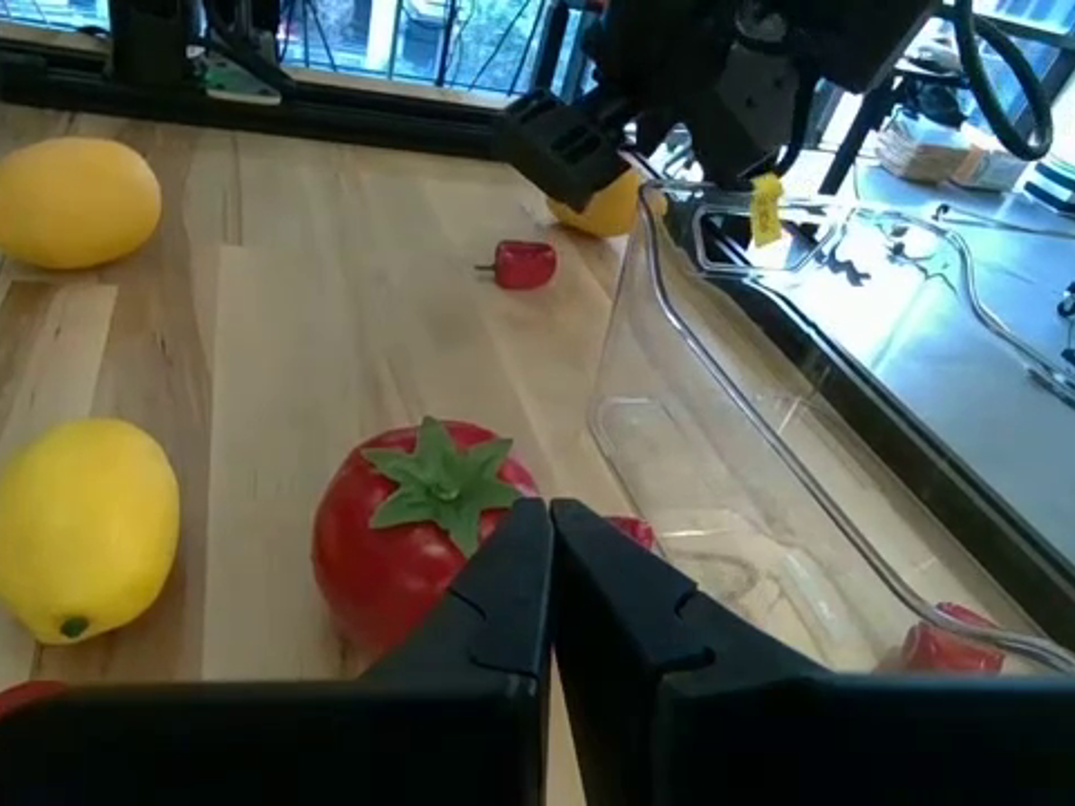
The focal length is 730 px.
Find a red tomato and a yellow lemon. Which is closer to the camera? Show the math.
Red tomato: at (937, 650), depth ≈ 23.7 cm
Yellow lemon: at (70, 200), depth ≈ 31.6 cm
Comparison: 23.7 < 31.6
Closer: red tomato
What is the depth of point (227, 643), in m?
0.21
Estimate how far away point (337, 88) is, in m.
0.58
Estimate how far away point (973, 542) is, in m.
0.32
